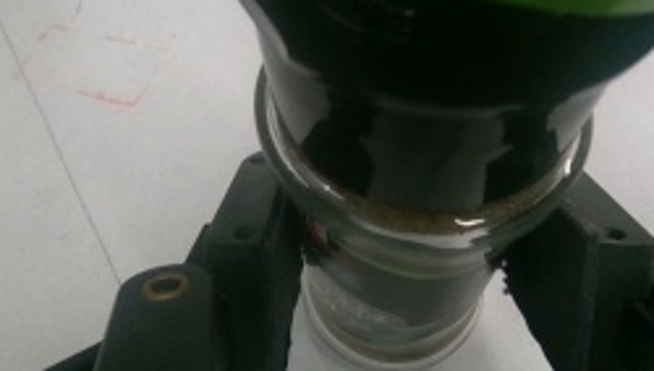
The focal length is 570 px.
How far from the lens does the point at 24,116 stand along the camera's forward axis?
0.556 ft

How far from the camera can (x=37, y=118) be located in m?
0.17

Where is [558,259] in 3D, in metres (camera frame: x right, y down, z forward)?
(0.032, 0.010, 0.077)

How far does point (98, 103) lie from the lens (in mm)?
170

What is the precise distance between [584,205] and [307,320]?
0.07 meters

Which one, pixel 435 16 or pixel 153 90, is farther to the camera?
pixel 153 90

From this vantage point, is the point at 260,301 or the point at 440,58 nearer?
the point at 440,58

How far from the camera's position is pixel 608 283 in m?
0.07

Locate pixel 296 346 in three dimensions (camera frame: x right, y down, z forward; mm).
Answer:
(-7, 36, 130)

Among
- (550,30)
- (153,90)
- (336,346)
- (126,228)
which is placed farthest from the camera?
(153,90)

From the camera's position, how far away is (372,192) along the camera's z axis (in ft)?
0.19

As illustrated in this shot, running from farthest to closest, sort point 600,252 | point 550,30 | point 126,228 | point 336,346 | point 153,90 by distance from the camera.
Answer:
point 153,90 → point 126,228 → point 336,346 → point 600,252 → point 550,30

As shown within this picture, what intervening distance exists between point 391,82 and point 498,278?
0.331 ft

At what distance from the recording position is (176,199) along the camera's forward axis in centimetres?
15.4

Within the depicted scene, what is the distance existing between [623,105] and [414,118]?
0.14m

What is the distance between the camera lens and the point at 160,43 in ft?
0.59

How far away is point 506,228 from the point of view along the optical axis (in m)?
0.06

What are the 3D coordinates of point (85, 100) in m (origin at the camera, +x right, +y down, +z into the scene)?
(-0.072, -0.025, 0.171)

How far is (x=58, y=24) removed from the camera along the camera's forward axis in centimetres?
18.7

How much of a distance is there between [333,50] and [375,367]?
9.7 centimetres

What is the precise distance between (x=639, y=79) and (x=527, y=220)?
130 mm

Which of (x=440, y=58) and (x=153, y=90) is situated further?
(x=153, y=90)
